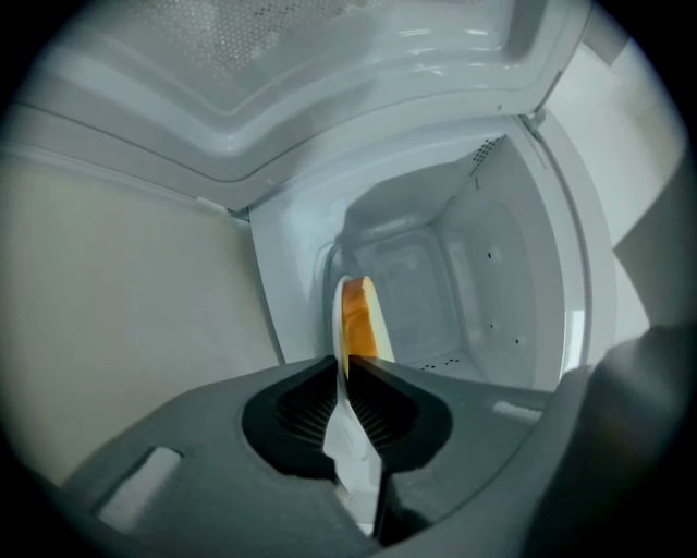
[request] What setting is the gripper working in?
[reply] In front of an open white microwave
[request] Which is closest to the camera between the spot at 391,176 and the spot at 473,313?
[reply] The spot at 391,176
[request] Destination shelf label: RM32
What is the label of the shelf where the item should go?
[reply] The destination shelf label is RM32.
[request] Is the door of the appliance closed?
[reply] No, the door is open.
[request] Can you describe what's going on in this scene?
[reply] A grey gripper with black ribbed fingers is holding a thin white item, which looks like the edge of a plate, with a piece of bread-like food beside it. It is in front of a white microwave with its door open and its interior empty-looking. A plain pale surface is visible to the left.
